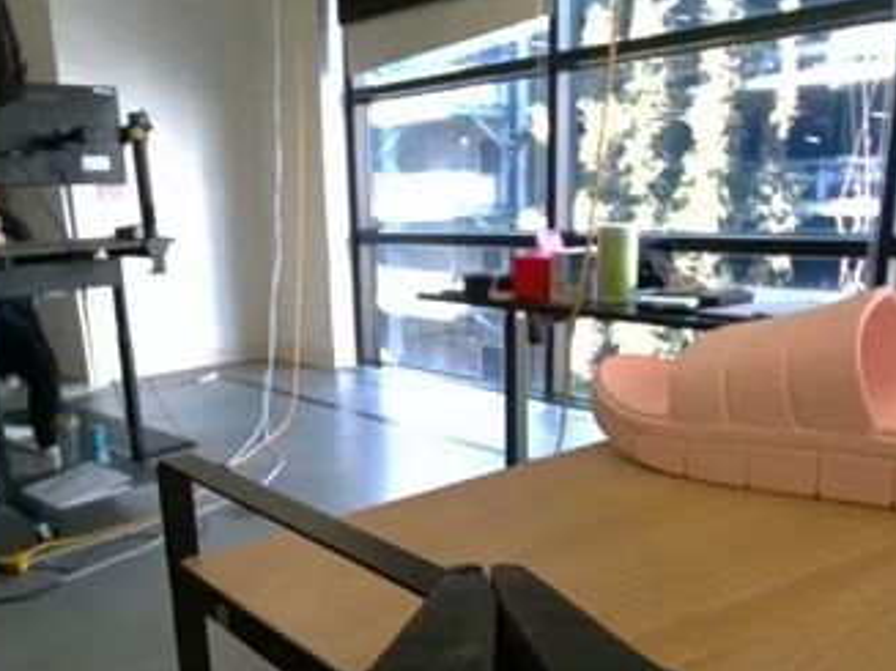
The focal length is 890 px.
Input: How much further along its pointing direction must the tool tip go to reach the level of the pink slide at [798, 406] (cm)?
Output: It's 18.5 centimetres.
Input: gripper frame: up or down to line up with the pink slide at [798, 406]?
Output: Move the gripper down.
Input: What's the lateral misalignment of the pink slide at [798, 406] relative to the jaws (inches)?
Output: Close to 4.7 inches to the right.
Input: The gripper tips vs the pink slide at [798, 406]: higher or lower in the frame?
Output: The gripper tips are lower in the frame.
